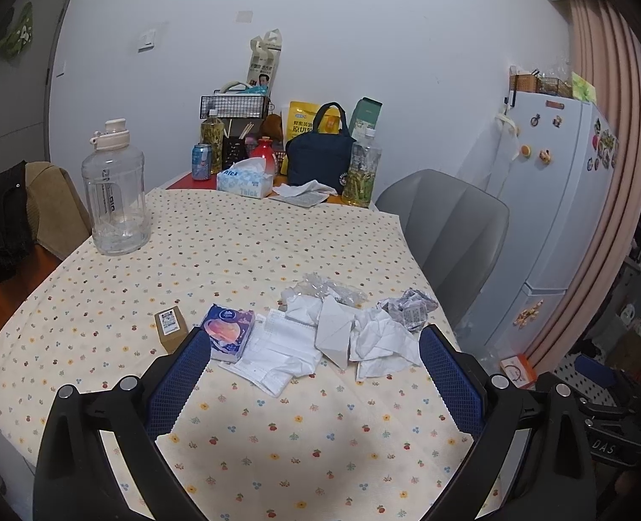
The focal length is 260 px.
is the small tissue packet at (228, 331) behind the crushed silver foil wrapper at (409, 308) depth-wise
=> no
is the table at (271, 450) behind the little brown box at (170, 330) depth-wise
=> no
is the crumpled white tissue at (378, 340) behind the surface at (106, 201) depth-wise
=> no
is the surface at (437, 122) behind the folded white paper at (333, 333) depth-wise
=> yes
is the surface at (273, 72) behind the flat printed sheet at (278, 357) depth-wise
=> yes
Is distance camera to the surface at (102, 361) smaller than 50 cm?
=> yes
